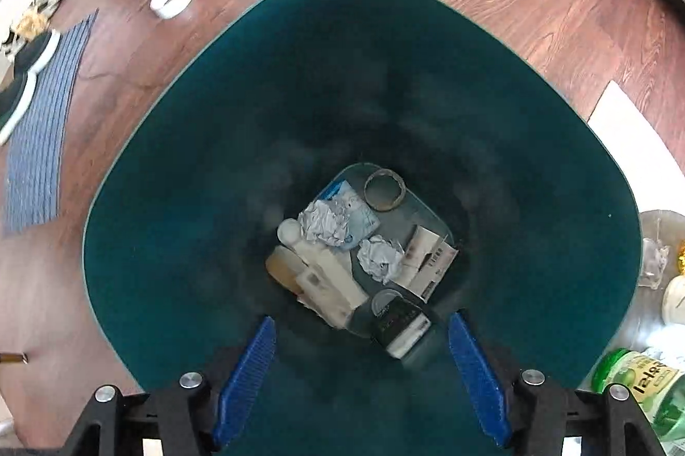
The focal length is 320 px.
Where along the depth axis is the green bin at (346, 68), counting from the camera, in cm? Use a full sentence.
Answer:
Looking through the camera, the green bin at (346, 68) is about 19.3 cm away.
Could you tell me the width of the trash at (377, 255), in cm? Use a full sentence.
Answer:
The physical width of the trash at (377, 255) comes out to 5.0 cm.
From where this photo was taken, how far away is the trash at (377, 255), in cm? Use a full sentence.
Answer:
Looking through the camera, the trash at (377, 255) is about 34.9 cm away.
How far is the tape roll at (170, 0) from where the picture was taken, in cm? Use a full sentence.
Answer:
The z-distance from the camera to the tape roll at (170, 0) is 40.1 cm.
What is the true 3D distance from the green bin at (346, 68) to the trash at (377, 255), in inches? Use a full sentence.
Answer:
The estimated distance from the trash at (377, 255) to the green bin at (346, 68) is 8.2 in.
